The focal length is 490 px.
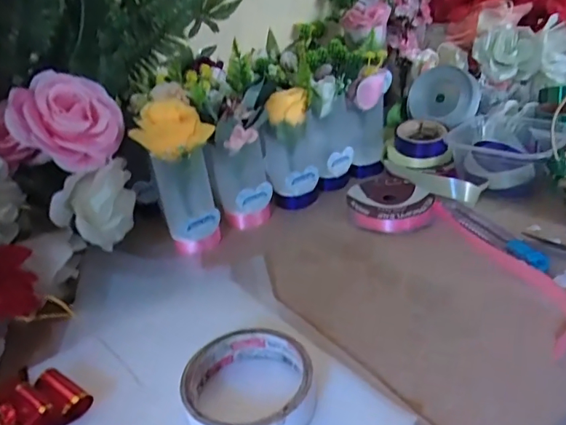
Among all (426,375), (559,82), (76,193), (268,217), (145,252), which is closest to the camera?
(426,375)

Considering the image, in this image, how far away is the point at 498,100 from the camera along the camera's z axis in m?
0.63

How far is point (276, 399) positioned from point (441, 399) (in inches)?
4.33

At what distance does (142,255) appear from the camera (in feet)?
1.63

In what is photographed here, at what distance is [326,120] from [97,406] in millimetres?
391

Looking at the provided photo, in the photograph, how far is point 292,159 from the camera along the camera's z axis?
1.836 feet

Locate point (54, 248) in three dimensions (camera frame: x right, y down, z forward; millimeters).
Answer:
(-201, 32, 427)

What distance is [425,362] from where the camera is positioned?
0.35 meters

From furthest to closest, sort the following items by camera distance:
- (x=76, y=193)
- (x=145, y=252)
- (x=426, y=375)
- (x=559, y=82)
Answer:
(x=559, y=82), (x=145, y=252), (x=76, y=193), (x=426, y=375)

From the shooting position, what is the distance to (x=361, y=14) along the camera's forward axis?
0.60 meters

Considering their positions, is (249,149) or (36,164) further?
(249,149)

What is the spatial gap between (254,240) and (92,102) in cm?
20.3

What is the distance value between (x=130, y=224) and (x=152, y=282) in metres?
0.06

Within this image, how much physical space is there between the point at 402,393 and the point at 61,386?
23.4 centimetres

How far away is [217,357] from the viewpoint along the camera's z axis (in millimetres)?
350

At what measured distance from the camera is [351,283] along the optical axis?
42.9 cm

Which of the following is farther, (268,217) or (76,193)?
(268,217)

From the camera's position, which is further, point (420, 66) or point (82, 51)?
point (420, 66)

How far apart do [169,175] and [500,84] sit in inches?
17.56

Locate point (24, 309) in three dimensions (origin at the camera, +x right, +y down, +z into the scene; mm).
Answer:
(-209, 78, 392)

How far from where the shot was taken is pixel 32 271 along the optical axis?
0.40m

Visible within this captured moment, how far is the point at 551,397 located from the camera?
0.32m

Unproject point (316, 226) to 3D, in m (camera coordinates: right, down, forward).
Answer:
(0.036, 0.015, 0.522)
